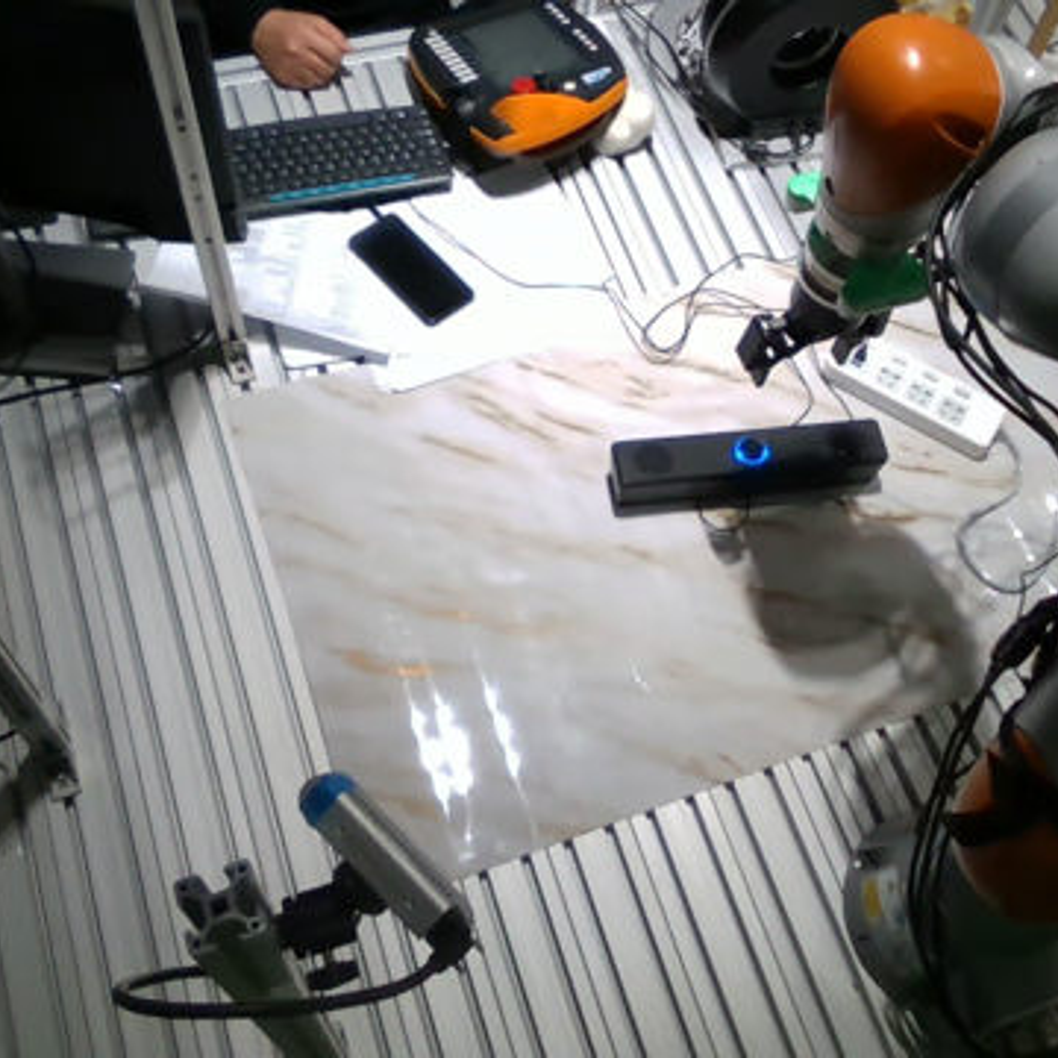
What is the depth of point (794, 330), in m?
1.242
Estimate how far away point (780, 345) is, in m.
1.271
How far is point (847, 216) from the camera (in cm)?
107.1
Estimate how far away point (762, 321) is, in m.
1.234
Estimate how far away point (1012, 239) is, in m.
0.857
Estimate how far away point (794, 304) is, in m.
1.226
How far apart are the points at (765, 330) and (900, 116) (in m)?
0.308
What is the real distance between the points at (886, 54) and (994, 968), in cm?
76.2
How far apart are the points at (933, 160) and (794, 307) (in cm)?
26.5
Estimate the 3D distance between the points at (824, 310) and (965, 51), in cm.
28.5
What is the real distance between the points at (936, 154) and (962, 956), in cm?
68.0
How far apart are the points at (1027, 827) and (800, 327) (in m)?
0.512
